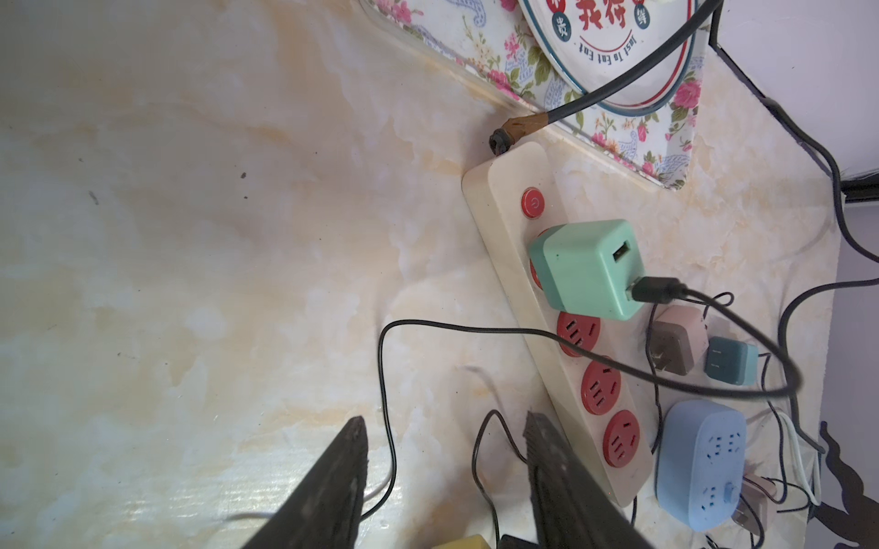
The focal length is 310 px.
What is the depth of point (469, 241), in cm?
19.5
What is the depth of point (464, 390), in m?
0.195
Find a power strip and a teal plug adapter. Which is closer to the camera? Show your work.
Power strip: pixel (496, 184), depth ≈ 16.9 cm
Teal plug adapter: pixel (587, 261), depth ≈ 14.2 cm
Depths: 14.2 < 16.9
Answer: teal plug adapter
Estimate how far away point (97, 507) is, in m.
0.122
